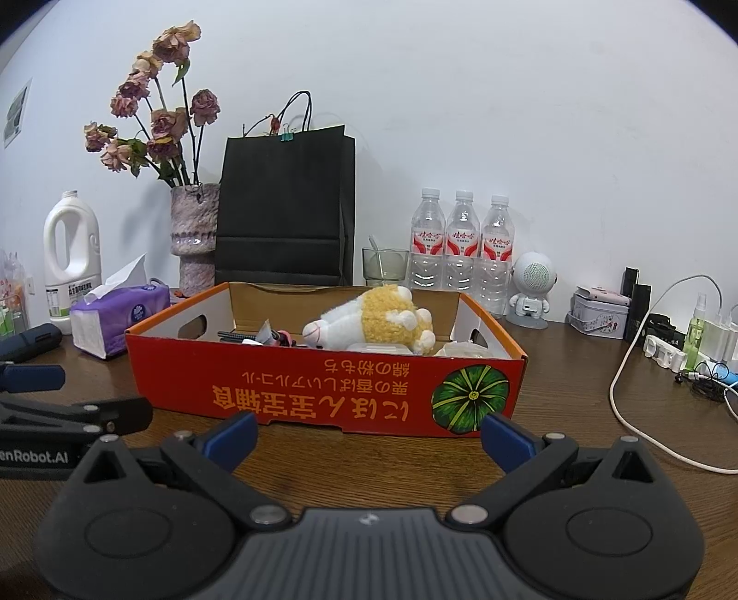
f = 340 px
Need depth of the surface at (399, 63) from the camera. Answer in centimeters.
~53.5 centimeters
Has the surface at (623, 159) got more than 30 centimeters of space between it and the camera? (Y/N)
Y
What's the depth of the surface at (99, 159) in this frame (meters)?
~0.740 meters
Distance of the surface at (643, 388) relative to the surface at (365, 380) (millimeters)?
~375 millimeters
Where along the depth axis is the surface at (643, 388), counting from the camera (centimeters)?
~33.8 centimeters
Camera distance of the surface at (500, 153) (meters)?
~0.558 meters
